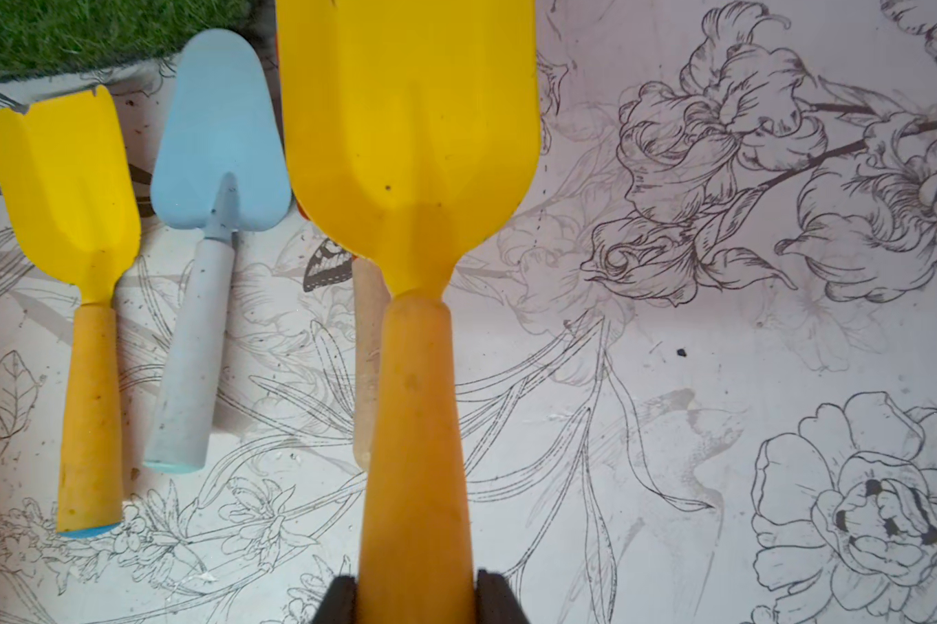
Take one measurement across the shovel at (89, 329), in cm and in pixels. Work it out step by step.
Physical size ≈ 19.0 cm
Edge pixels: (48, 100), (121, 502)
Apparent size = √((121 − 48)² + (502 − 100)²) = 409 px
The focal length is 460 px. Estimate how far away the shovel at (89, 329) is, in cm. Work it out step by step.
Depth = focal length × physical size / apparent size = 460 × 19.0 / 409 = 21.4 cm
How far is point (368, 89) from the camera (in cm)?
13.6
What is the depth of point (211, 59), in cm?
22.6
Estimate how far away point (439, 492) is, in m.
0.086
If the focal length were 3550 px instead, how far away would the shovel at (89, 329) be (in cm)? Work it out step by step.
Depth = focal length × physical size / apparent size = 3550 × 19.0 / 409 = 164.9 cm
